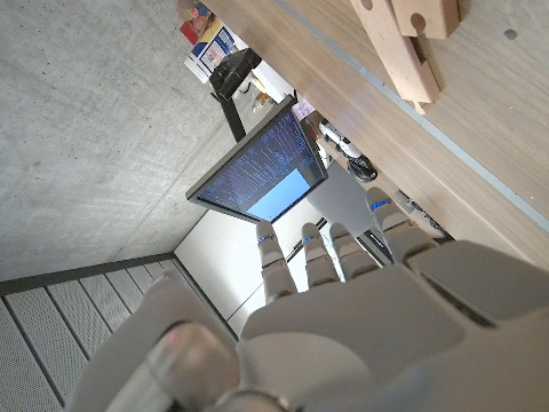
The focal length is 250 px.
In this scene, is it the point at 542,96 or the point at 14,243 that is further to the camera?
the point at 14,243

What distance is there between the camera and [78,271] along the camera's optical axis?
63.18 inches

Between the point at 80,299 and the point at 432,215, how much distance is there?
6.094 feet

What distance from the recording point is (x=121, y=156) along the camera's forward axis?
1.288m

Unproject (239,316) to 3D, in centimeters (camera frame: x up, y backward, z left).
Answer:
(-96.9, -235.5, 33.7)

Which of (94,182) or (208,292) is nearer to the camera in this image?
(94,182)

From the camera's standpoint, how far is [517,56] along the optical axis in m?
0.168

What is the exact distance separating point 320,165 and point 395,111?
2.345 feet

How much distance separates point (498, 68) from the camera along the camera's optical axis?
0.598 ft

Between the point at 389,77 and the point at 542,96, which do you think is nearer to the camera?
the point at 542,96

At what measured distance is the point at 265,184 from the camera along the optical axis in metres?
0.898

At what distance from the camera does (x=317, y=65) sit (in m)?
0.405

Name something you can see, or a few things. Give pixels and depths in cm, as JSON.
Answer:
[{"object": "monitor", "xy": [264, 172], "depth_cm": 82.0}]

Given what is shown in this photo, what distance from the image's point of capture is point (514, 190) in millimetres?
262

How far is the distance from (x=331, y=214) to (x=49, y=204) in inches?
59.84

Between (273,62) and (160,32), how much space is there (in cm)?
72.7

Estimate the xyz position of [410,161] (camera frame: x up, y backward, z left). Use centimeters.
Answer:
(6.1, -40.1, -20.6)

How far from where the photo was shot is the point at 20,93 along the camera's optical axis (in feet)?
2.650
